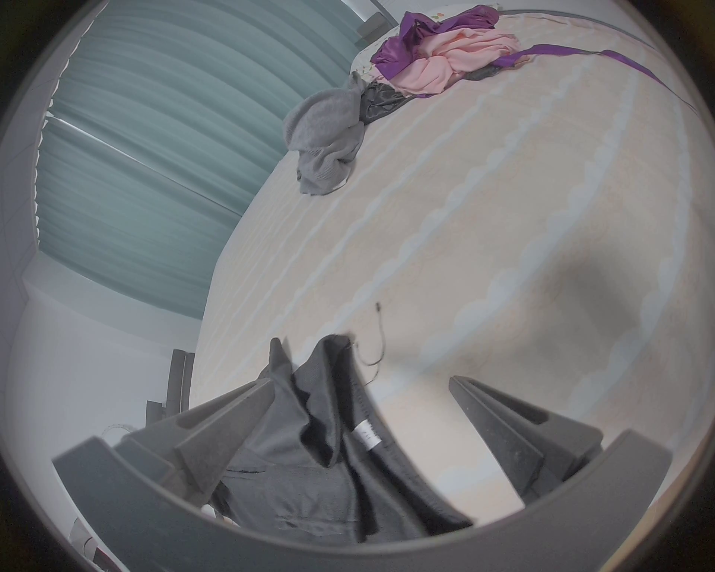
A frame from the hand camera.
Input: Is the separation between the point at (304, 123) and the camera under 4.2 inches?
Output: no
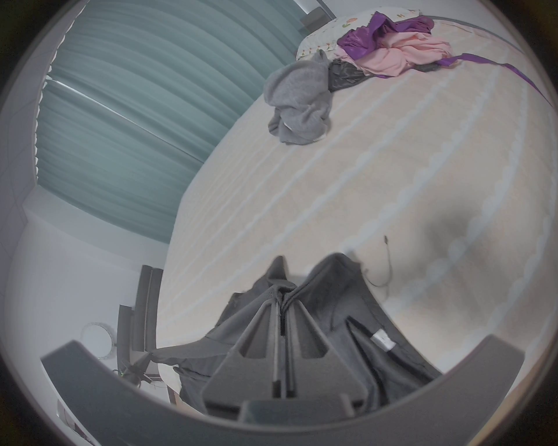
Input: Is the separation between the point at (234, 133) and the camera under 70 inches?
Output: yes
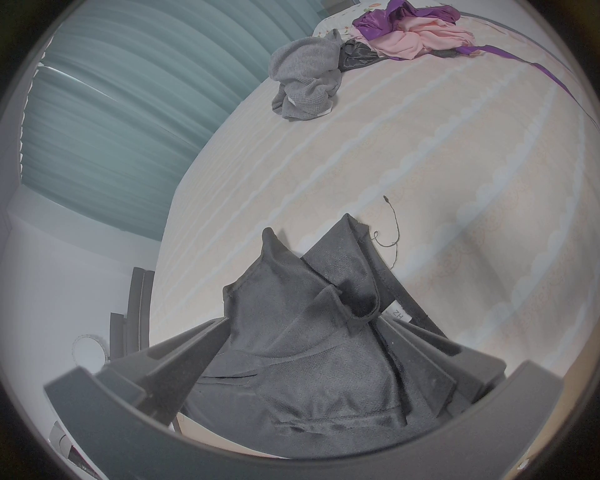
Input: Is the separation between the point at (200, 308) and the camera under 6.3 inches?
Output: no
